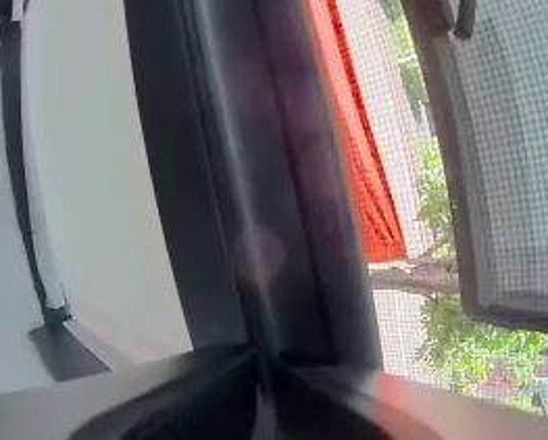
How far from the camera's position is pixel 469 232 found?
342 millimetres

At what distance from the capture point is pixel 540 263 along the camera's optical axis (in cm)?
30.0

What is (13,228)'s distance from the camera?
0.669 meters

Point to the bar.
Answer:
(217,61)

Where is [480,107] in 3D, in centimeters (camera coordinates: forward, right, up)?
(31.4, 24.0, 12.6)

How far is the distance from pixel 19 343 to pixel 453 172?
3.224 feet

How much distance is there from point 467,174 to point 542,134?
94 mm

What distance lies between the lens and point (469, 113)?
12.76 inches

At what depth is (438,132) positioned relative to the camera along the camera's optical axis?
1.085 feet

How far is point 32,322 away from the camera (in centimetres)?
68.1

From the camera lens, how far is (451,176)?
13.18 inches

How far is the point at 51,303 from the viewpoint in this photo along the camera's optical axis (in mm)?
720

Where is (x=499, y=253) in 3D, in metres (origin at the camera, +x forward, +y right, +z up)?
(0.341, 0.275, -0.045)
